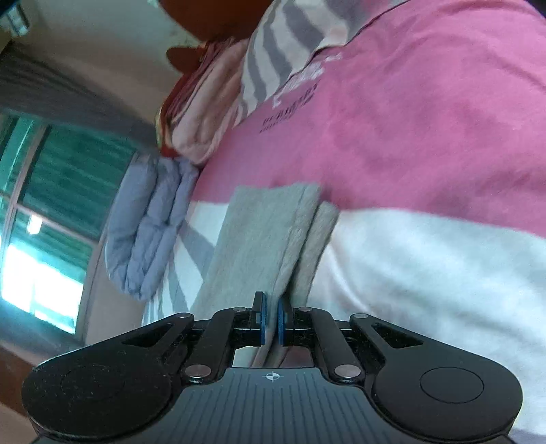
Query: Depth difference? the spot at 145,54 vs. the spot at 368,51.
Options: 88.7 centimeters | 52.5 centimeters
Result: 88.7 centimeters
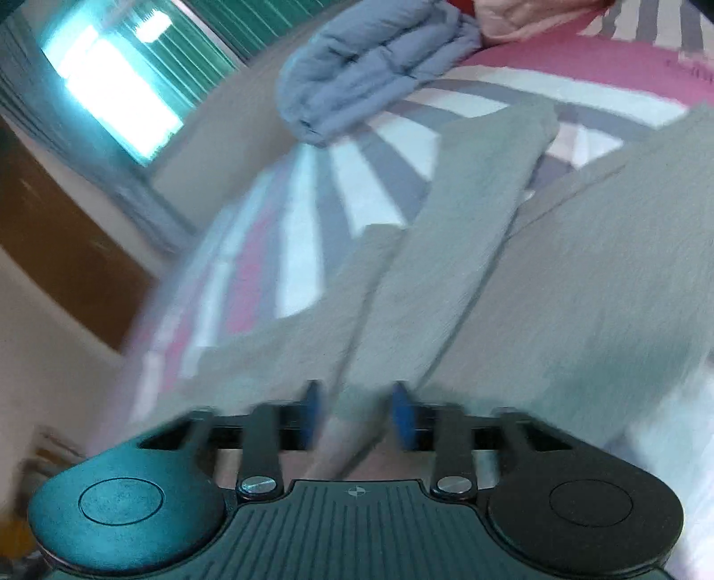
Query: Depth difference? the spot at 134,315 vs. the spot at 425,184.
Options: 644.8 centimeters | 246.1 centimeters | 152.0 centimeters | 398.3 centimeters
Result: 152.0 centimeters
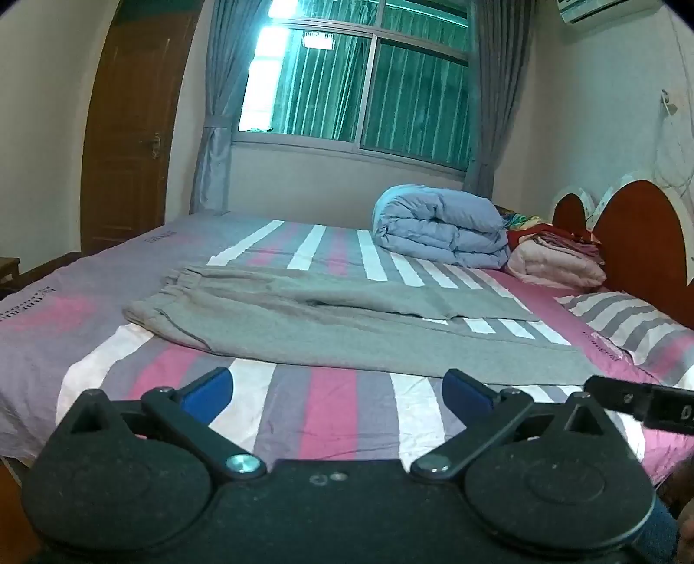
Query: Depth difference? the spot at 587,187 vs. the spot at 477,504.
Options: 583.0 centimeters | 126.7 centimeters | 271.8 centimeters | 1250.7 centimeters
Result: 126.7 centimeters
